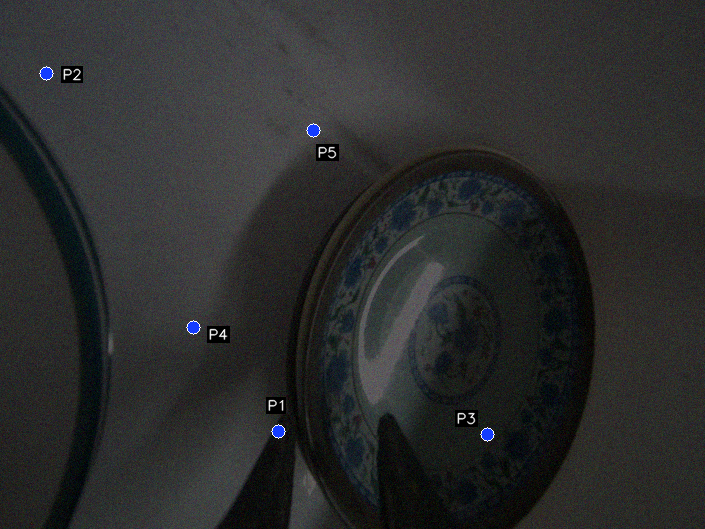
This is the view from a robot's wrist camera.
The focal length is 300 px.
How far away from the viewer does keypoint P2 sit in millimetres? about 78 mm
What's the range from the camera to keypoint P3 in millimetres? about 149 mm
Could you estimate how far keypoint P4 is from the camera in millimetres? about 100 mm
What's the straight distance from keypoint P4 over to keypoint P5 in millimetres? about 82 mm
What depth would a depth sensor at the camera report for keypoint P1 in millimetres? about 84 mm
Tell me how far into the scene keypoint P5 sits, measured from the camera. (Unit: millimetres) about 116 mm
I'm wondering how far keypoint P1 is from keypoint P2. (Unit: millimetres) about 116 mm
